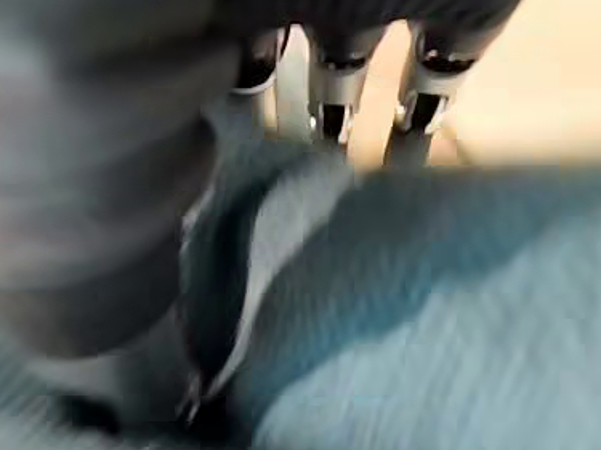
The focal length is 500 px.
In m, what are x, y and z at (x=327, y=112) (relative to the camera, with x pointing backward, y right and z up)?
(-0.163, 0.008, 0.034)

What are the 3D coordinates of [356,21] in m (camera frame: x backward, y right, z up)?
(-0.077, 0.007, 0.028)

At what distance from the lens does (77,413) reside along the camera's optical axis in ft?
0.253

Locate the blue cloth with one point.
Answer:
(508,362)

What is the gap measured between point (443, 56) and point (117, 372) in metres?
0.087

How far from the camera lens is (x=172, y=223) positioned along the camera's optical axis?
0.062 m

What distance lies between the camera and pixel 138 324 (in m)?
0.071

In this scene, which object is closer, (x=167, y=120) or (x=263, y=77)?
(x=167, y=120)

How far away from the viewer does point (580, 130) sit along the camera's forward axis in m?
0.209

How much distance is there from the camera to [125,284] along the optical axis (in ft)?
0.210

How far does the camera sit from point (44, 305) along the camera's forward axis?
6.2 centimetres

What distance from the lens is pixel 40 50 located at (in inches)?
1.60

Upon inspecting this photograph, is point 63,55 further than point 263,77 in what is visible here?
No

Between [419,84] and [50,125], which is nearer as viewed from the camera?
[50,125]

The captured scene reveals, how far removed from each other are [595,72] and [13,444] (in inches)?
8.43

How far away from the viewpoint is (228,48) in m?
0.058
